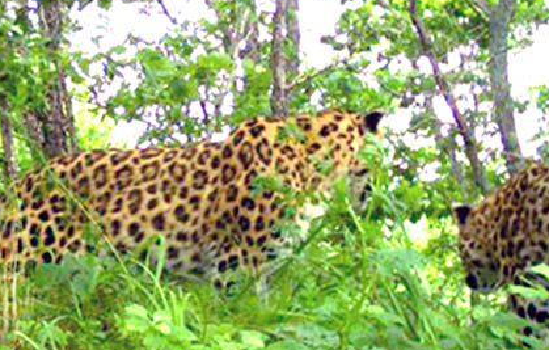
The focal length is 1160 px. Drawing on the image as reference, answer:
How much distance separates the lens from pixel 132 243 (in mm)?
7134

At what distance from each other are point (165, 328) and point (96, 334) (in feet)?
2.79

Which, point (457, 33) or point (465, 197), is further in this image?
point (457, 33)

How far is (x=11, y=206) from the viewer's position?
6.44 meters

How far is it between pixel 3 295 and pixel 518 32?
17.8m

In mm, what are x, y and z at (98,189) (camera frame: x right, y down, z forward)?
(-1103, 91, 7294)

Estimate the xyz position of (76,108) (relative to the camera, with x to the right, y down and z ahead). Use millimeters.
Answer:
(-3838, -1296, 22523)

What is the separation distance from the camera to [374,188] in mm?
4993

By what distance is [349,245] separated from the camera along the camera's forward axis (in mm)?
5610

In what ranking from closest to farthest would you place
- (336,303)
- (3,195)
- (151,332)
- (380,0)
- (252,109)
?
(151,332) → (336,303) → (3,195) → (252,109) → (380,0)

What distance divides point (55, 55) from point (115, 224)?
2.99m

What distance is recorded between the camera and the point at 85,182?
7340 millimetres

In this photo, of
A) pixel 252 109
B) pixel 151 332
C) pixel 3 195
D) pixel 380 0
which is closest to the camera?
pixel 151 332

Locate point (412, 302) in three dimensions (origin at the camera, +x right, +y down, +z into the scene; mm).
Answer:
(576, 532, 4864)

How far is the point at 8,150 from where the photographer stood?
1156 centimetres

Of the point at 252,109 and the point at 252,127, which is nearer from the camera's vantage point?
the point at 252,127

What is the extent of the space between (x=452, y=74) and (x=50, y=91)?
767 centimetres

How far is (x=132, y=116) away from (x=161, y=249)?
5.26 metres

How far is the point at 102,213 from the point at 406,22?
10196 millimetres

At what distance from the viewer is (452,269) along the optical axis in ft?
24.5

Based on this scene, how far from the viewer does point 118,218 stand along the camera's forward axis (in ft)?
23.6

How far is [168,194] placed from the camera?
23.8ft
